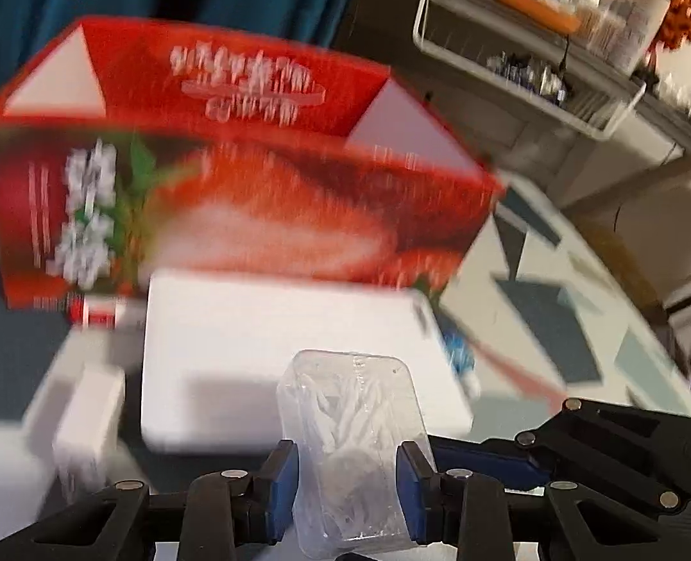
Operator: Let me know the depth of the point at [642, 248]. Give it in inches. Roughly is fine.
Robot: 51 inches.
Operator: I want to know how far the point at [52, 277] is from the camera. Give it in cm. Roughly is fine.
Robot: Approximately 24 centimeters.
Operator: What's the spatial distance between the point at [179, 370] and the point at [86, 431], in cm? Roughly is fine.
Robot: Roughly 6 centimeters.
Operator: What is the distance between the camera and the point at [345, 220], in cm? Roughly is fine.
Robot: It's about 27 centimeters away.
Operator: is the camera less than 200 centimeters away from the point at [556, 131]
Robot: yes
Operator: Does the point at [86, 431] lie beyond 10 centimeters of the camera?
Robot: yes
